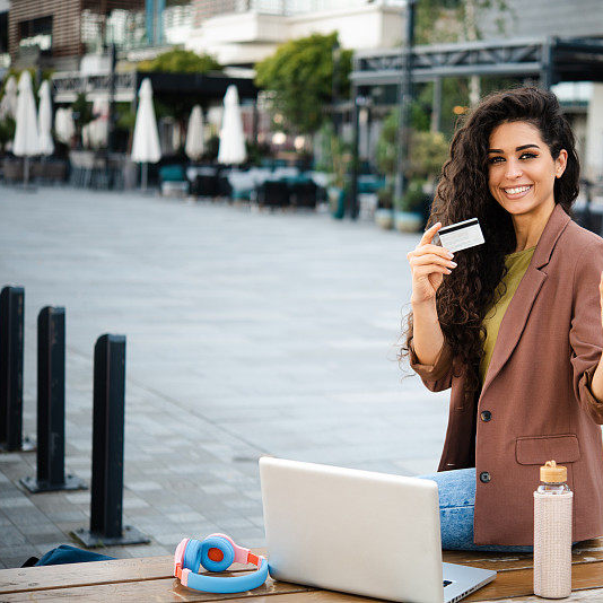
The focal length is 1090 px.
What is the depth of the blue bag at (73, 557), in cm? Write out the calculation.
Opposite edges: (20, 566), (113, 558)
Real size ≈ 23.6 cm
Apparent size = √((113 − 20)² + (566 − 558)²) = 93 px
Depth = focal length × real size ÷ apparent size = 1090 × 23.6 ÷ 93 = 276.6 cm
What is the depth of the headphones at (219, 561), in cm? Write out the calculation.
Opposite edges: (173, 563), (268, 564)
Real size ≈ 19.2 cm
Apparent size = √((268 − 173)² + (564 − 563)²) = 95 px
Depth = focal length × real size ÷ apparent size = 1090 × 19.2 ÷ 95 = 220.3 cm
